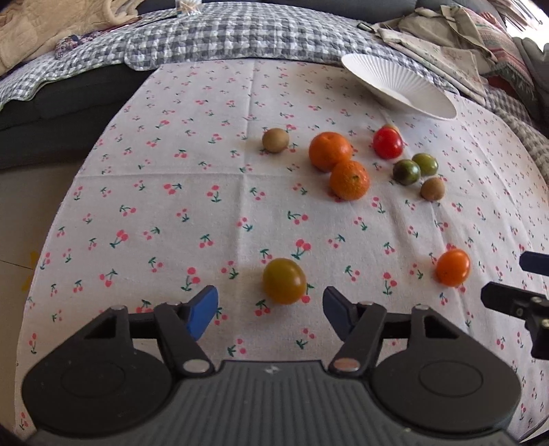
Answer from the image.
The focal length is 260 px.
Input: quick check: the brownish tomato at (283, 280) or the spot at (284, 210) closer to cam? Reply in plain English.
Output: Between the brownish tomato at (283, 280) and the spot at (284, 210), the lens is nearest to the brownish tomato at (283, 280).
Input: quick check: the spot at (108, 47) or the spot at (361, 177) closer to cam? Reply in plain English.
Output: Between the spot at (108, 47) and the spot at (361, 177), the lens is nearest to the spot at (361, 177).
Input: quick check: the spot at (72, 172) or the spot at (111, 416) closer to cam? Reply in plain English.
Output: Between the spot at (72, 172) and the spot at (111, 416), the lens is nearest to the spot at (111, 416).
